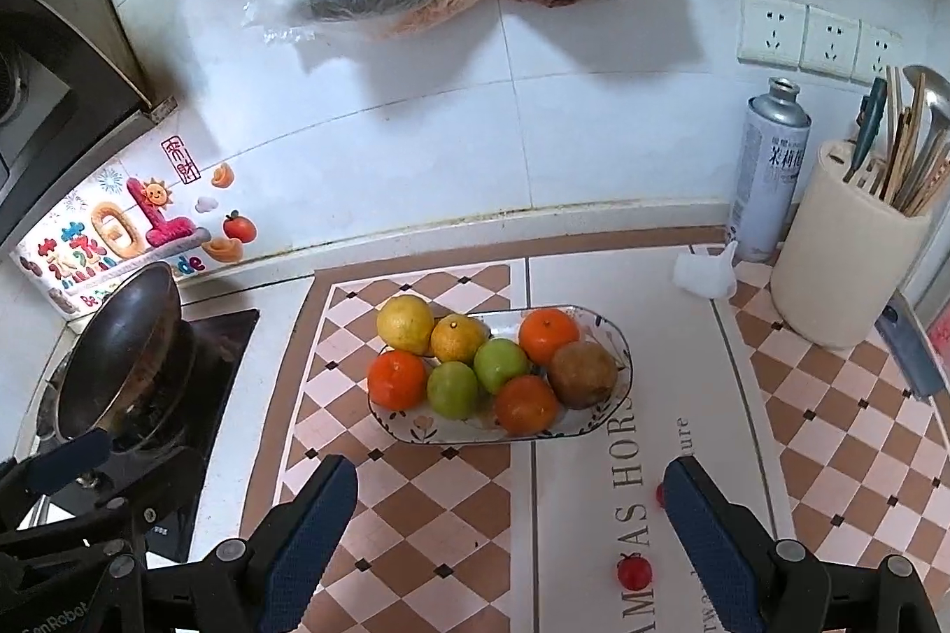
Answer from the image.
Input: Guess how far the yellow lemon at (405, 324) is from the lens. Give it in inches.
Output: 16.9
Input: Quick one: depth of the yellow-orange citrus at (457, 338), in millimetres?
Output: 426
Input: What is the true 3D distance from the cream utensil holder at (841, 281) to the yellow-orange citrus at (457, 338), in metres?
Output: 0.404
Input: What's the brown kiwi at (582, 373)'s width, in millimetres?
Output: 65
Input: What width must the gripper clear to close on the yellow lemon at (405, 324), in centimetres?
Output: 6.1
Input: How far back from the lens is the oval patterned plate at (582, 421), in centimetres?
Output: 39.9
